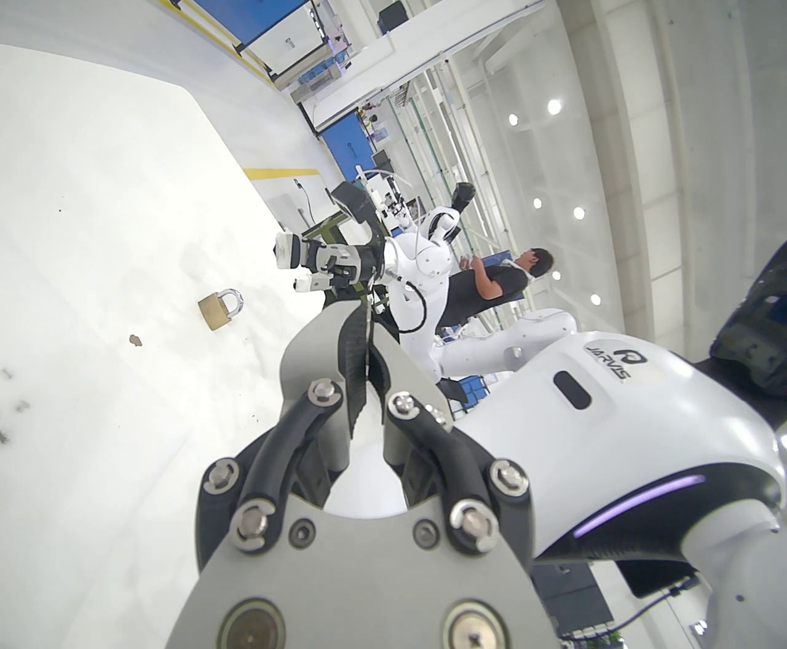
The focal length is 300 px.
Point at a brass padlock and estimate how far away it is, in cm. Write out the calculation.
Pixel: (214, 310)
Edges: (215, 293), (230, 320)
Size in the image = √((230 - 215)² + (320 - 293)²) = 31 px
Physical size ≈ 4.1 cm
Depth = focal length · physical size / size in the image = 300 · 4.1 / 31 = 39.7 cm
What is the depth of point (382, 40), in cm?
408.8
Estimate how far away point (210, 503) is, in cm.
6.7
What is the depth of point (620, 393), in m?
0.32
